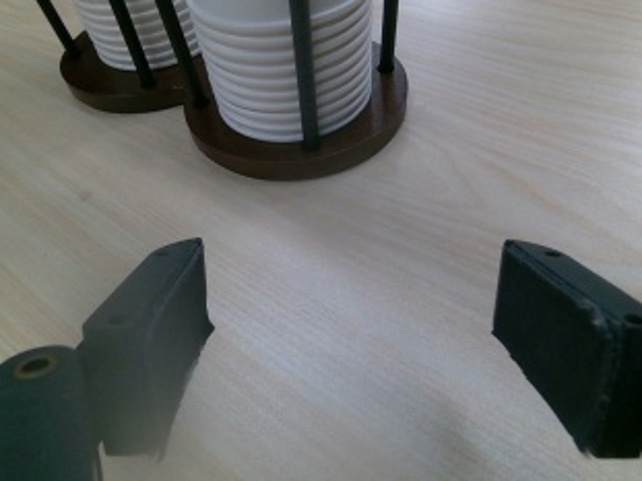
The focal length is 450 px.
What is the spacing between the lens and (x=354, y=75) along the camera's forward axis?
18.1 centimetres

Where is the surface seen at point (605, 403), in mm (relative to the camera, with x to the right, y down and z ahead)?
(44, 25, 70)

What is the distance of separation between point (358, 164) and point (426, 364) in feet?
0.302

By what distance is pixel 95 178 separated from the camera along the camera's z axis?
0.204m

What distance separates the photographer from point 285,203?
0.610ft

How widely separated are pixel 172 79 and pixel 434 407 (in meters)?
0.197

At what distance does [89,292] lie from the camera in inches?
6.55

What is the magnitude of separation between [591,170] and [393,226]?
8.6 centimetres

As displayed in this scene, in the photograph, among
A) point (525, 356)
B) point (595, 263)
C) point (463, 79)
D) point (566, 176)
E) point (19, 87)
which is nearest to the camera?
point (525, 356)

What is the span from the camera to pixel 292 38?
5.93 inches

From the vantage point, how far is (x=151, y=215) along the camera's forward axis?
188 millimetres

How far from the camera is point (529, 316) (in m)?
0.087

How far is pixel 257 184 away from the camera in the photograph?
19.4cm

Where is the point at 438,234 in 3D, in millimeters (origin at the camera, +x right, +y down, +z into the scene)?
(44, -2, 171)

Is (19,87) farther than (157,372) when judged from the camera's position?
Yes

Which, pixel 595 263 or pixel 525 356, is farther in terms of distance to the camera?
pixel 595 263

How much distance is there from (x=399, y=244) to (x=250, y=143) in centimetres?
7.7

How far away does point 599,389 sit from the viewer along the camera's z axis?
70mm

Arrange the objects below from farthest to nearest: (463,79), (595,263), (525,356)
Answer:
(463,79) > (595,263) > (525,356)

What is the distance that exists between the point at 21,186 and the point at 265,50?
13.6 centimetres

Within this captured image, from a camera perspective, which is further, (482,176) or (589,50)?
(589,50)

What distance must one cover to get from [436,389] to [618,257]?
8.3 cm

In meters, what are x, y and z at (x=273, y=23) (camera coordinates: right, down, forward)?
(-0.016, -0.073, 0.150)
